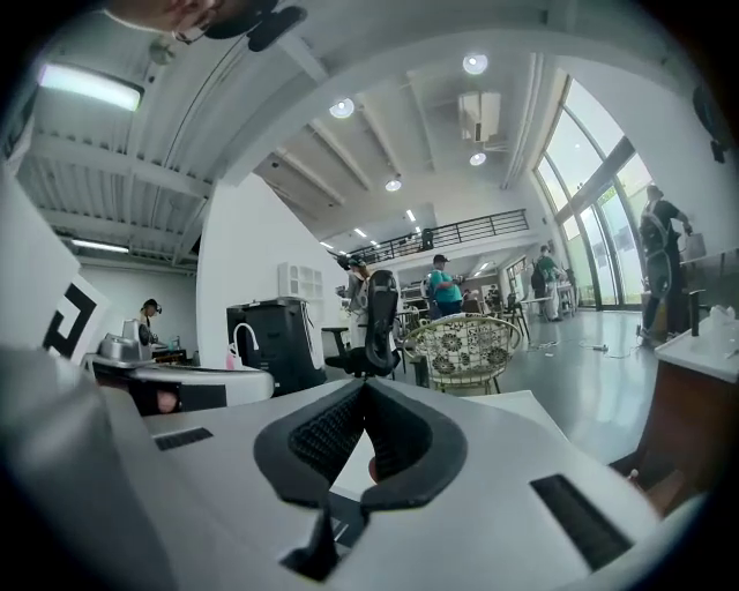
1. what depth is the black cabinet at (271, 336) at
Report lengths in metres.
1.44
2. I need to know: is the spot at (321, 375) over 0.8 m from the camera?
Yes.
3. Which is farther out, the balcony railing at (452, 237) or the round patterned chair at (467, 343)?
balcony railing
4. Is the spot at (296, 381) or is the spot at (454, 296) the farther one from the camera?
spot at (454, 296)
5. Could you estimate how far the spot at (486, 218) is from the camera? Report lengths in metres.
4.75
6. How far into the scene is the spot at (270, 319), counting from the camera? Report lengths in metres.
1.47
